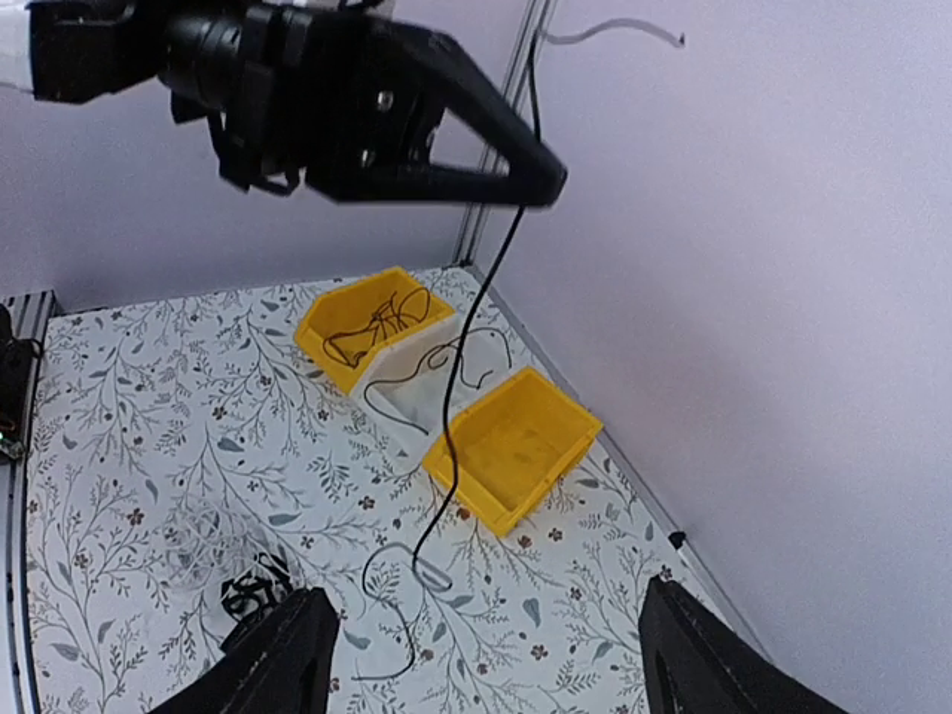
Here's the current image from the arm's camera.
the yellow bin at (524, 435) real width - 12.1 cm
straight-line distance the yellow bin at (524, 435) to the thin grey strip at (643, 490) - 18.2 cm
